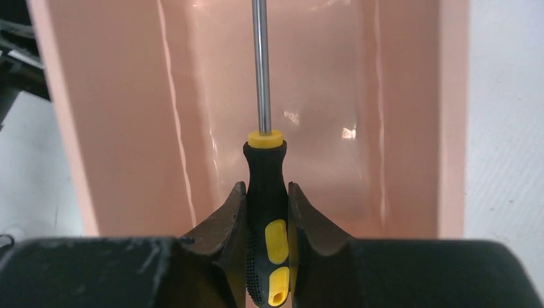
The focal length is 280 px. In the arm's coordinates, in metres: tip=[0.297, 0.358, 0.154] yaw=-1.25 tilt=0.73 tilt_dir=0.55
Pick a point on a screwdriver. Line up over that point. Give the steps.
Screwdriver: pixel (264, 160)
Where the gripper would land: (270, 189)
Error right in the image ≈ 0.002 m
Error up in the image ≈ 0.019 m
Image right, in the arm's axes = (cos(yaw), sin(yaw)) = (cos(-1.25), sin(-1.25)) = (0.315, -0.949)
Image up, in the arm's axes = (-sin(yaw), cos(yaw)) = (0.949, 0.315)
Move = error right × image right + error up × image up = 0.002 × (0.315, -0.949) + 0.019 × (0.949, 0.315) = (0.019, 0.004) m
Goal = tip + move = (0.297, 0.358) + (0.019, 0.004) = (0.316, 0.362) m
Length of the move = √(0.019² + 0.004²) = 0.019 m
Lined up to begin with (within 0.02 m)? 0.019 < 0.02, so yes
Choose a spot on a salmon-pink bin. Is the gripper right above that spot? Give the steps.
Salmon-pink bin: pixel (128, 115)
Where the gripper would land: (270, 189)
Error right in the image ≈ -0.116 m
Error up in the image ≈ 0.038 m
Image right, in the arm's axes = (cos(yaw), sin(yaw)) = (cos(-1.25), sin(-1.25)) = (0.315, -0.949)
Image up, in the arm's axes = (-sin(yaw), cos(yaw)) = (0.949, 0.315)
Move = error right × image right + error up × image up = -0.116 × (0.315, -0.949) + 0.038 × (0.949, 0.315) = (0.000, 0.122) m
Goal = tip + move = (0.297, 0.358) + (0.000, 0.122) = (0.297, 0.480) m
Length of the move = √(0.000² + 0.122²) = 0.122 m
Lined up (within 0.02 m)? 0.122 ≥ 0.02, so no
